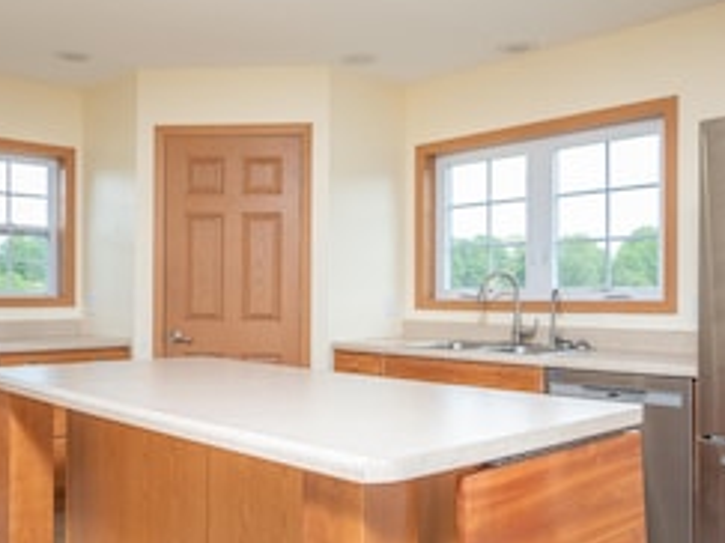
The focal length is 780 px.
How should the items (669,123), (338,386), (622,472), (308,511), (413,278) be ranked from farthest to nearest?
1. (413,278)
2. (669,123)
3. (338,386)
4. (622,472)
5. (308,511)

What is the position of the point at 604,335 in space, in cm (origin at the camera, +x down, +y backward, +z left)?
(33, -401, -117)

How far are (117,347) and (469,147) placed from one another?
2.35 meters

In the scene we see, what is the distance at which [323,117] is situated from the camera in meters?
4.45

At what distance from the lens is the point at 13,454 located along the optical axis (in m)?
2.40

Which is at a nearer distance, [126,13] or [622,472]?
[622,472]

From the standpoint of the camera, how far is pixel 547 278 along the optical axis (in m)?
4.34

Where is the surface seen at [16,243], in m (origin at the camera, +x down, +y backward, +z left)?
(-0.17, -4.60, 2.13)

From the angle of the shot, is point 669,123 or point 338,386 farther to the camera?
point 669,123

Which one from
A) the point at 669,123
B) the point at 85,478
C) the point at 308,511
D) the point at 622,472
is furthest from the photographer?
the point at 669,123

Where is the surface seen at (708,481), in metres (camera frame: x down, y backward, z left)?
(0.75, -2.85, -1.20)

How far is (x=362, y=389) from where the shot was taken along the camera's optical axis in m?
2.12

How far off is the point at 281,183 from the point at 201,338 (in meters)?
1.00

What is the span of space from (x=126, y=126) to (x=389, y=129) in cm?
158

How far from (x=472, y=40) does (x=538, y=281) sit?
1322 millimetres

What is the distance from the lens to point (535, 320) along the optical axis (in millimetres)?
4314

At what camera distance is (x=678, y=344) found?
12.4 ft

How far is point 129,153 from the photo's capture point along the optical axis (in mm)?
4422

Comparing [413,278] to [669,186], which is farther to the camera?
[413,278]

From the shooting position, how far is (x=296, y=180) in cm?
442

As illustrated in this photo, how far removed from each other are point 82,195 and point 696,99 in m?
3.46

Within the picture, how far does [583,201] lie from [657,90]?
0.64 meters

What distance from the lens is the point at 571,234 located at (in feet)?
14.0
